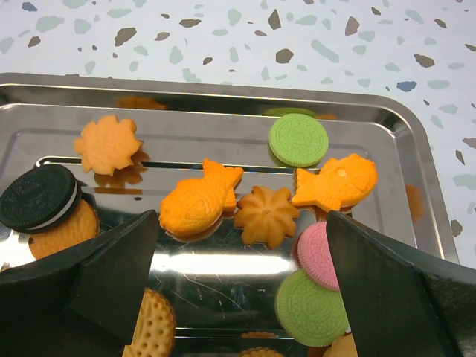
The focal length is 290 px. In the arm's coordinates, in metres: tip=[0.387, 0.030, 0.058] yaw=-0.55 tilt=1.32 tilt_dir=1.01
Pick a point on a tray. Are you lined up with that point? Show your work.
Tray: pixel (219, 282)
Going straight down, the gripper lands at: (238, 240)
Gap right in the picture ~ -0.011 m
Gap up in the picture ~ -0.026 m
Picture right, in the arm's axes = (cos(yaw), sin(yaw)) = (cos(-0.55), sin(-0.55)) = (0.853, -0.523)
Picture up, in the arm's axes = (-sin(yaw), cos(yaw)) = (0.523, 0.853)
Move = gap right * picture right + gap up * picture up = -0.011 * (0.853, -0.523) + (-0.026) * (0.523, 0.853) = (-0.023, -0.016) m
New position = tip + move = (0.387, 0.030) + (-0.023, -0.016) = (0.364, 0.014) m
Length of the move = sqrt((-0.023)**2 + (-0.016)**2) = 0.028 m
Lined up (within 0.02 m)? 0.028 >= 0.02, so no
